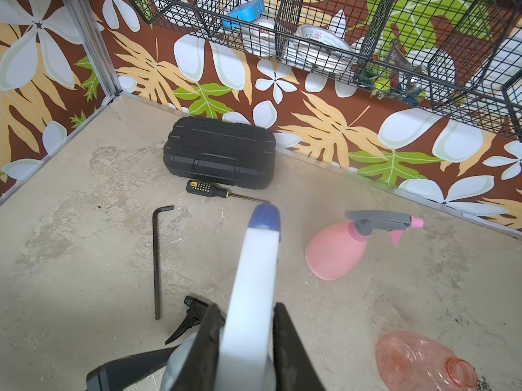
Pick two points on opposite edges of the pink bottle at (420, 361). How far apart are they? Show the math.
Physical span ≈ 13.5 cm
Endpoints: (376, 361), (465, 361)
Span in the image = 465 − 376 = 89 px
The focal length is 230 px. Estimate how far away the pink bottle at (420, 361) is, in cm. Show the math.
Depth = focal length × physical span / span in the image = 230 × 13.5 / 89 = 34.9 cm
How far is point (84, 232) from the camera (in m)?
0.455
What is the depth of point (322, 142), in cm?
58.7
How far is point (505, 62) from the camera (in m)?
0.334
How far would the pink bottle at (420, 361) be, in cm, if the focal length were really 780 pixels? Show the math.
Depth = focal length × physical span / span in the image = 780 × 13.5 / 89 = 118.3 cm
